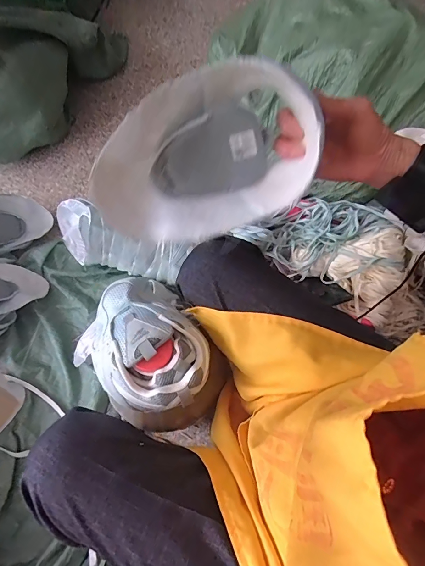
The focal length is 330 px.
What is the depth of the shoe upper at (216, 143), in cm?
34.1
